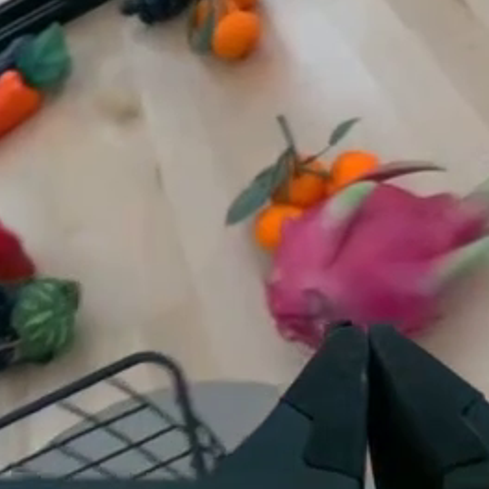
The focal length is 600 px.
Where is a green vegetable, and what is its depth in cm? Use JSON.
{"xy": [45, 297], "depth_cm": 39.4}
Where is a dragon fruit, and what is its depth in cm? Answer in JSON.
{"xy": [378, 249], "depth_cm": 31.0}
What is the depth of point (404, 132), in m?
0.439
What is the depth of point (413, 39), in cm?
48.3
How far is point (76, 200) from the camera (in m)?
0.513
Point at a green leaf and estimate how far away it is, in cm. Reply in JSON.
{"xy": [41, 60], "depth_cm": 57.3}
